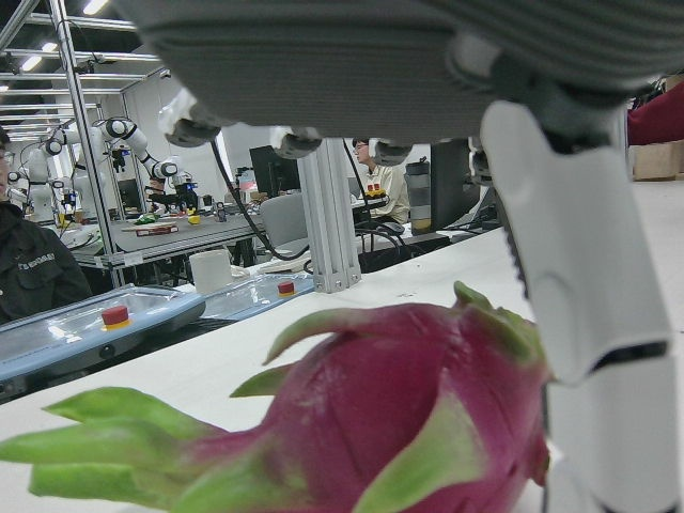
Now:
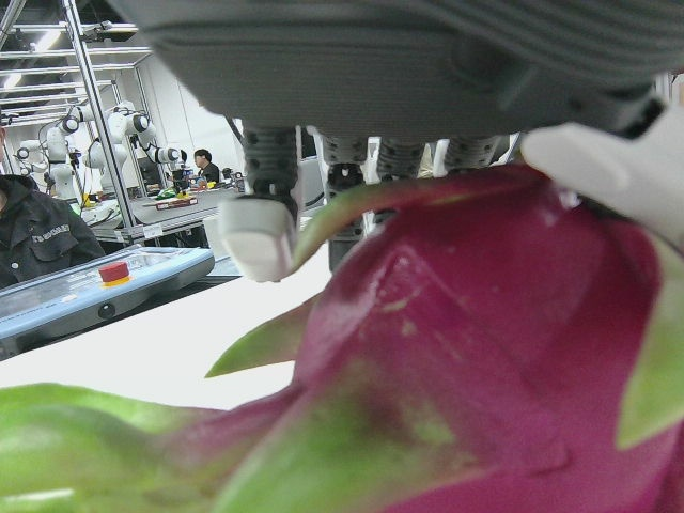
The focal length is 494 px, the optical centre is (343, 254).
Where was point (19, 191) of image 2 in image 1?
[9, 220]
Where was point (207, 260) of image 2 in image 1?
[199, 305]
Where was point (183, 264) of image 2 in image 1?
[177, 309]
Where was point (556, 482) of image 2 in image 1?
out of view
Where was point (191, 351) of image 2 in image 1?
[192, 396]
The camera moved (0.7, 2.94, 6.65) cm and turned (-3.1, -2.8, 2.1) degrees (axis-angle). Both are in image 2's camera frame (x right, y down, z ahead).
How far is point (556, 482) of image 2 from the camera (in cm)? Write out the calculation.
In image 1: out of view, so can't triangulate
Estimated depth ~ 7.7 cm
